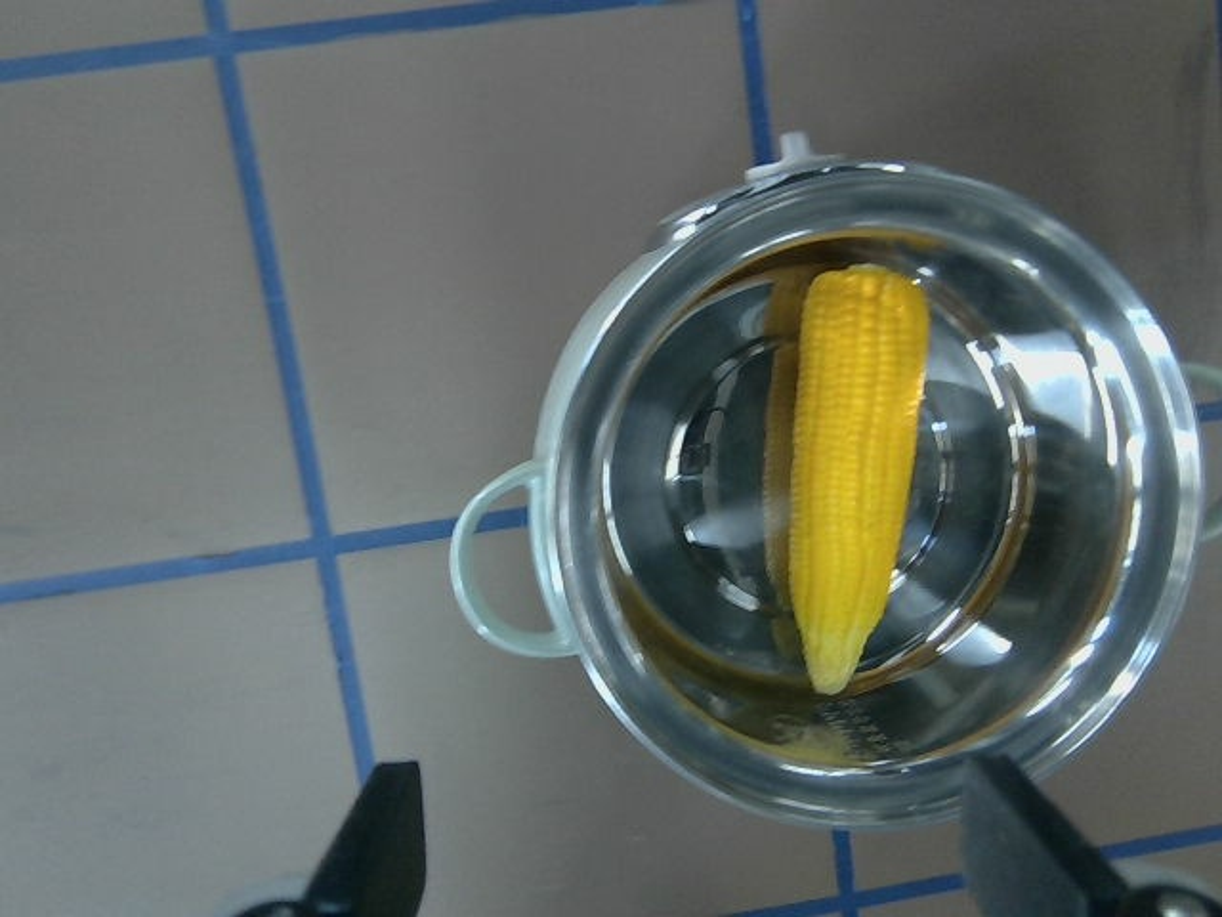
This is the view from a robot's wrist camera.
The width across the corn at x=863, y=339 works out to 0.048 meters.
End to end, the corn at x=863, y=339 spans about 0.180 meters.
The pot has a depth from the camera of 0.377 meters.
